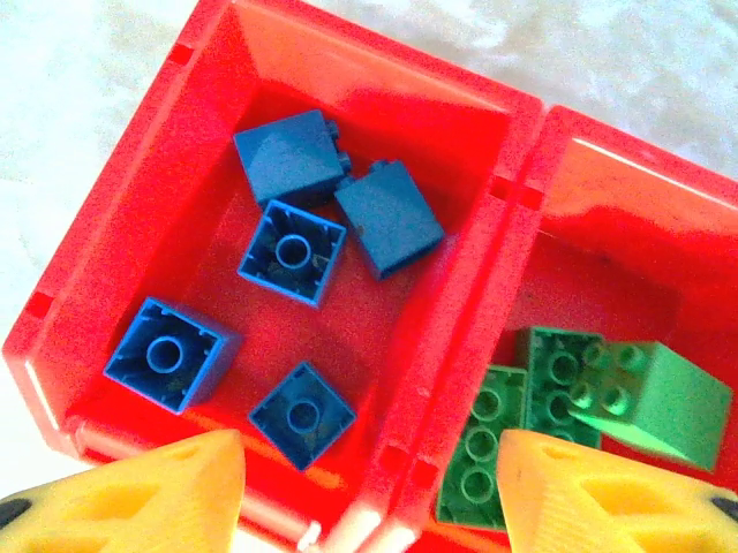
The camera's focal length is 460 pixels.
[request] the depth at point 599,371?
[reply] Looks like 17.4 cm.
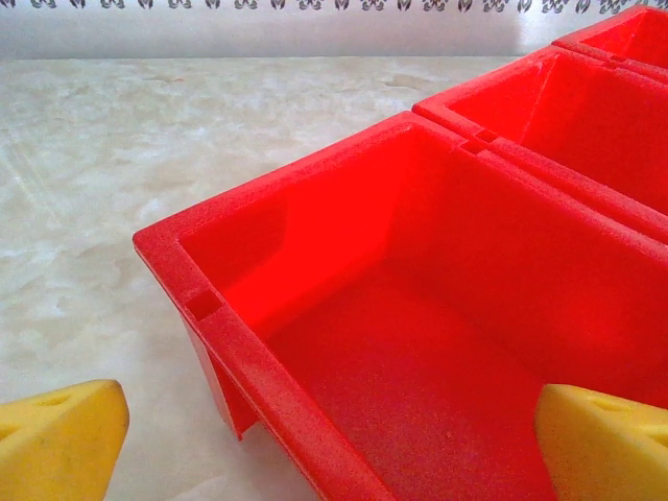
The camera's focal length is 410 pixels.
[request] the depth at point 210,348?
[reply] Looks like 9.6 cm.
